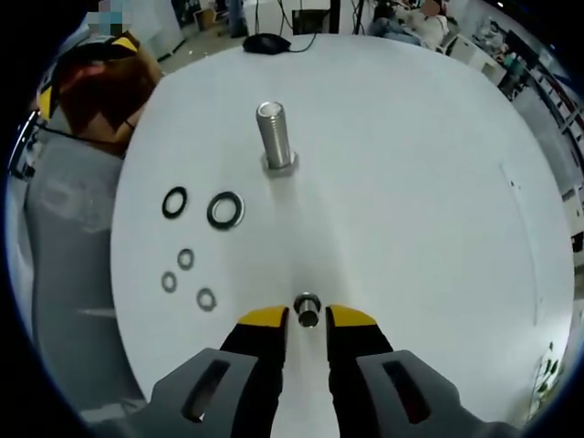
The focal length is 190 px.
<question>Please give distance of the small bolt @ column 307, row 309 from the surface at column 390, row 277. Tell me briefly.</question>
<answer>Looks like 71 millimetres.</answer>
<question>Please report the distance between the lens and the surface at column 264, row 67. Tell me briefly.</question>
<answer>Looks like 242 millimetres.</answer>
<question>How far is the small bolt @ column 307, row 309 from me, looking through this camera? Tell me briefly.</question>
<answer>Roughly 118 millimetres.</answer>
<question>From this vantage point, how far off is the large bolt @ column 275, row 136? Answer in a sentence.</question>
<answer>The camera is 126 millimetres from the large bolt @ column 275, row 136.</answer>
<question>Tell me the distance from the camera to the surface at column 256, row 148. Answer in a sentence.</question>
<answer>The camera is 182 millimetres from the surface at column 256, row 148.</answer>
<question>Need depth of the surface at column 257, row 177 from the camera. Answer in a sentence.</question>
<answer>It's 171 millimetres away.</answer>
<question>I want to know how far the surface at column 272, row 297 is from the camera. Answer in a sentence.</question>
<answer>It's about 138 millimetres away.</answer>
